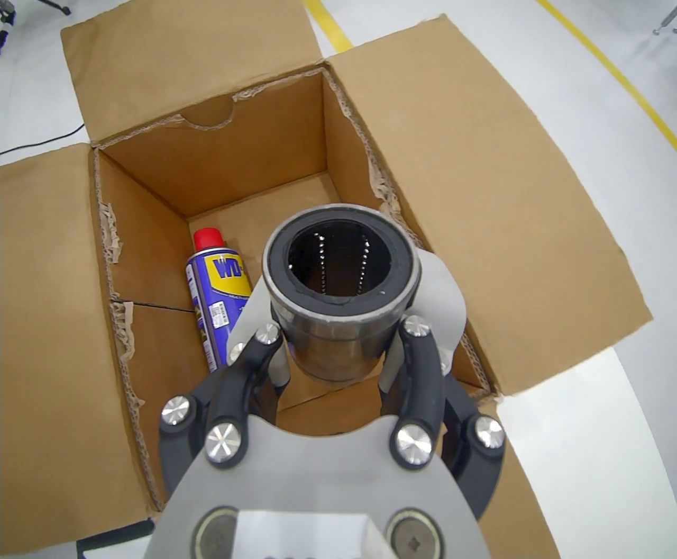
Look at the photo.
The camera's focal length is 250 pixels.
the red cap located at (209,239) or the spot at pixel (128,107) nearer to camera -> The spot at pixel (128,107)
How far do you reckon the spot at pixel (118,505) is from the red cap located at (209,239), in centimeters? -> 24.5 centimeters
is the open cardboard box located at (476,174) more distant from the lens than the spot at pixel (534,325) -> Yes
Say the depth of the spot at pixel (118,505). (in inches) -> 5.8 inches
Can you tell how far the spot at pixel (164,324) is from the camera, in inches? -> 9.1 inches
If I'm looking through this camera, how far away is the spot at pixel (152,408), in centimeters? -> 18.2 centimeters
